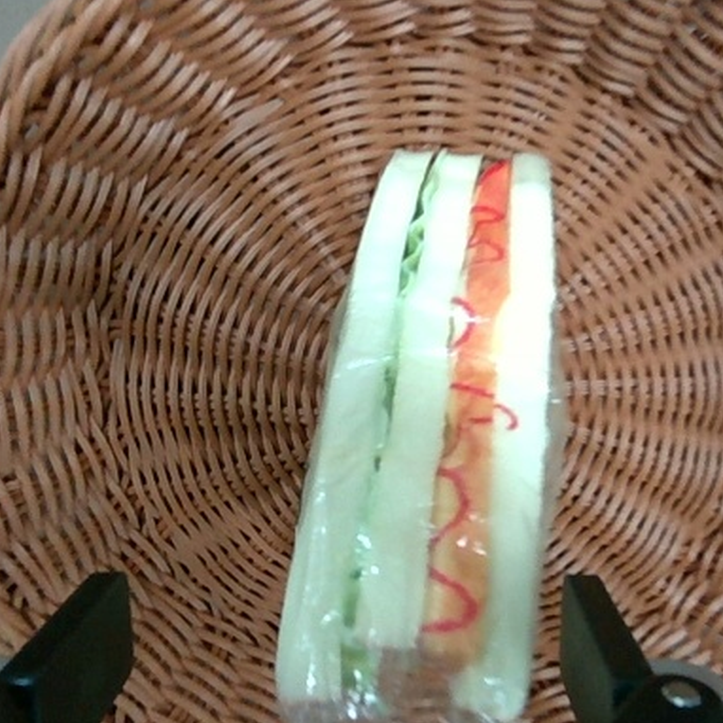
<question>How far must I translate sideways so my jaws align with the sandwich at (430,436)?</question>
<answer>1.7 centimeters right to line up with the sandwich at (430,436).</answer>
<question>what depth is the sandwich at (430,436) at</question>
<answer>Somewhere near 15.7 centimeters.</answer>
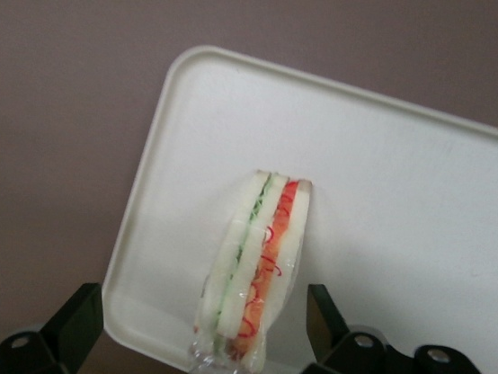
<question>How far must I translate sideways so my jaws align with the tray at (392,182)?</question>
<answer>13.8 centimeters right to line up with the tray at (392,182).</answer>
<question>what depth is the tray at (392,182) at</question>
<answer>Somewhere near 27.3 centimeters.</answer>
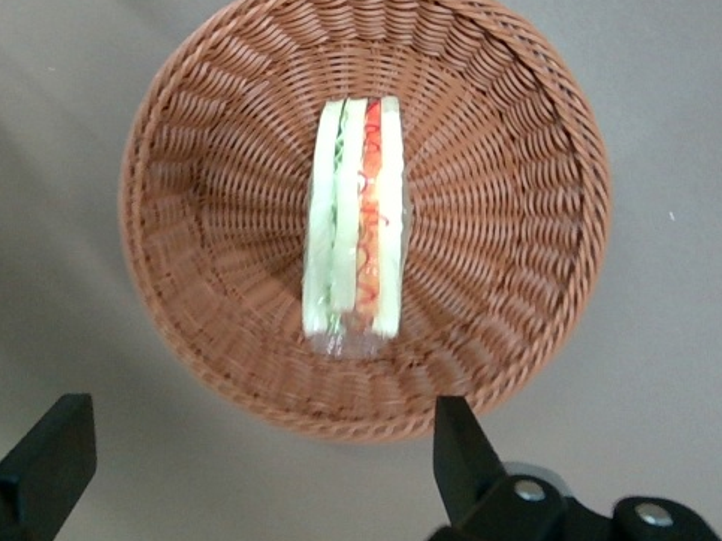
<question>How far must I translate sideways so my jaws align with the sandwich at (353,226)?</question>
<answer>3.5 centimeters right to line up with the sandwich at (353,226).</answer>
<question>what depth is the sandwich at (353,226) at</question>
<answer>Somewhere near 30.8 centimeters.</answer>
